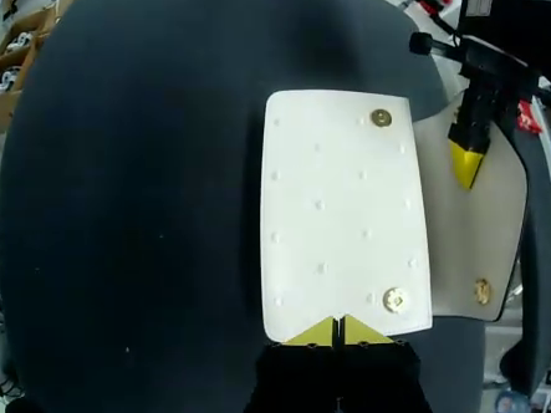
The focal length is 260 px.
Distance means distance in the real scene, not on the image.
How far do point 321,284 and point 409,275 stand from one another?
6.6cm

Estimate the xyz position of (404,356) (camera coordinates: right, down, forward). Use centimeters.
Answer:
(3.6, 4.5, 6.2)

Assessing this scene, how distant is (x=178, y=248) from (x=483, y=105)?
0.258 metres

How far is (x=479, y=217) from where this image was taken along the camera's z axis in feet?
0.496

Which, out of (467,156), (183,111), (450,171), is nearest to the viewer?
(467,156)

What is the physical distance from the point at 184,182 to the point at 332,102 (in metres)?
0.143

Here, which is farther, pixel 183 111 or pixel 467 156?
pixel 183 111

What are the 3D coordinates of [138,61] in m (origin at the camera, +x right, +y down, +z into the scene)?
(-0.156, -0.151, 0.223)

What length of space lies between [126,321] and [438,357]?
1.296ft

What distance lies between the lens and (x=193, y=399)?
0.586 feet

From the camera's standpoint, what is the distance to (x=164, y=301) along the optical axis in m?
0.195

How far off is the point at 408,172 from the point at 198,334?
0.718 feet

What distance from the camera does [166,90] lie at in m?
0.230

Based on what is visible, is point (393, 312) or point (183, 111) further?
point (183, 111)

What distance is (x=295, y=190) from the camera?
7.52 inches

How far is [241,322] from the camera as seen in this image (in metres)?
0.213

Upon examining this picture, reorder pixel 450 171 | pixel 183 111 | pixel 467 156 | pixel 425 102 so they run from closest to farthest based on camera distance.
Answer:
pixel 467 156, pixel 450 171, pixel 183 111, pixel 425 102

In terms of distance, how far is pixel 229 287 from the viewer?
21.7 cm

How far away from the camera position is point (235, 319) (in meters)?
0.212

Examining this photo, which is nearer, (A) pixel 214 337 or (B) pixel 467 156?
(B) pixel 467 156

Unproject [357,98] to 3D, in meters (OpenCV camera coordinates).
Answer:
(0.067, -0.094, 0.207)

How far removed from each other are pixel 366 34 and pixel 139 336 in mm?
519

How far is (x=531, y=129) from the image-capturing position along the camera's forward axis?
76.9cm
